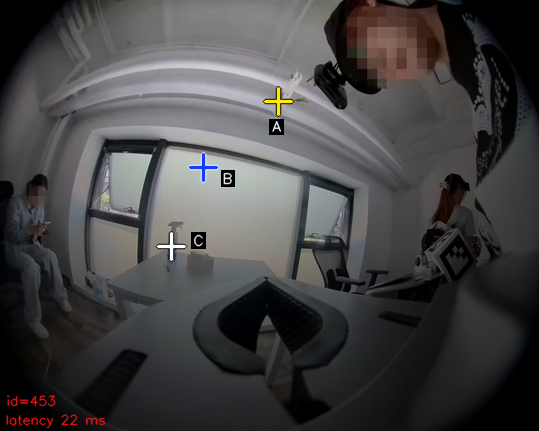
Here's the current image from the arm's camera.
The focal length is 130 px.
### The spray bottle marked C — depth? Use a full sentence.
The camera's distance to the spray bottle marked C comes out to 626 mm.

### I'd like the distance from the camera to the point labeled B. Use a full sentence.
The depth of the point labeled B is 1191 mm.

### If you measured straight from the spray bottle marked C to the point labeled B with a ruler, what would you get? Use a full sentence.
The straight-line distance between the spray bottle marked C and the point labeled B is 890 mm.

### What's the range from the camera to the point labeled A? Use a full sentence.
The point labeled A appears at a camera distance of 772 mm.

